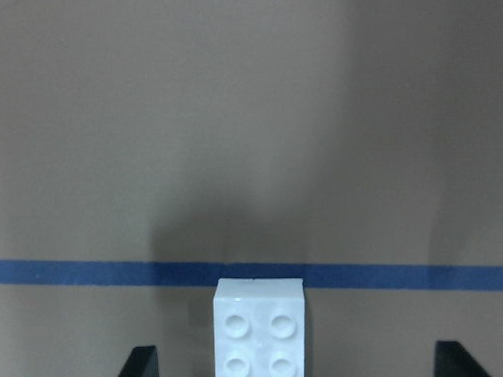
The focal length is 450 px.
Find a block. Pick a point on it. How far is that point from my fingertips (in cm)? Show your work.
Where the fingertips would meet: pixel (292, 353), depth ≈ 16.0 cm
Block: pixel (258, 312), depth ≈ 15.7 cm
Forward = object depth - fingertip depth = 15.7 - 16.0 = -0.3 cm
Right of the fingertips ≈ -1.2 cm
Down from the fingertips ≈ -1.6 cm
Distance = sqrt(forward^2 + right^2 + down^2) = sqrt((-0.3)^2 + (-1.2)^2 + (-1.6)^2) = 2.0 cm
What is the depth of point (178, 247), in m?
0.175
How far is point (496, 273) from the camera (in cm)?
17.2
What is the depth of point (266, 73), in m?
0.164
